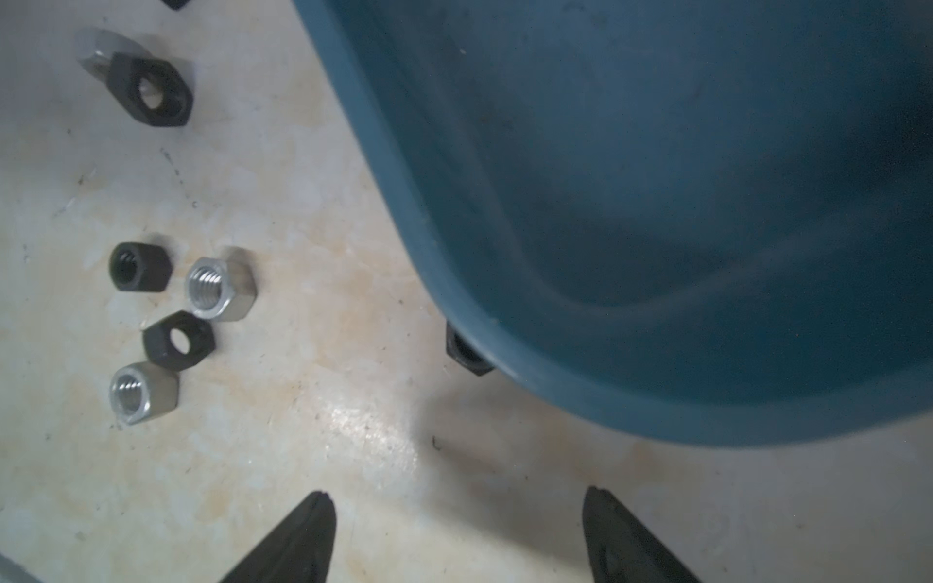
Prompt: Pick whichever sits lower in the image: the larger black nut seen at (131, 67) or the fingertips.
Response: The fingertips

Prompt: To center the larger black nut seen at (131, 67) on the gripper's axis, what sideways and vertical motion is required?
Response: 13.0 cm left, 11.0 cm up

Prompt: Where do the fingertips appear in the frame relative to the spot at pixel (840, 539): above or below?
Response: Above

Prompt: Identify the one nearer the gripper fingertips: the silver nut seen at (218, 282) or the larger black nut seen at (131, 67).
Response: The silver nut

